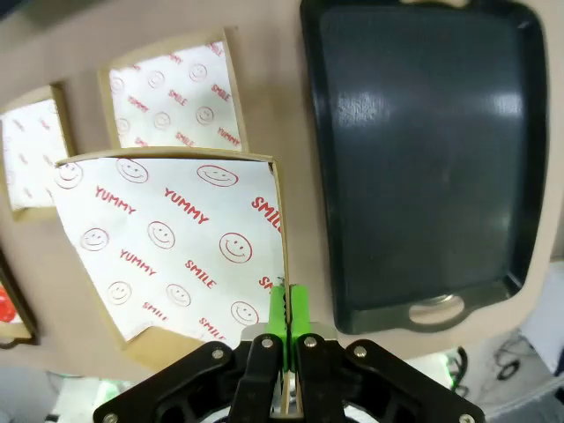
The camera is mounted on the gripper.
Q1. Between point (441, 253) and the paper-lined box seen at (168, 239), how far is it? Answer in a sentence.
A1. The paper-lined box seen at (168, 239) and point (441, 253) are 33.3 cm apart.

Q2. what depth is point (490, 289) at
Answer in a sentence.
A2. In camera coordinates, point (490, 289) has a depth of 38.6 cm.

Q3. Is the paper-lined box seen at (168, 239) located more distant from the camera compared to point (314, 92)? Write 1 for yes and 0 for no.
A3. 0

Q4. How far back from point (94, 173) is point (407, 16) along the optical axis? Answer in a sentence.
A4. Point (407, 16) is more remote from the camera than point (94, 173) by 11.8 cm.

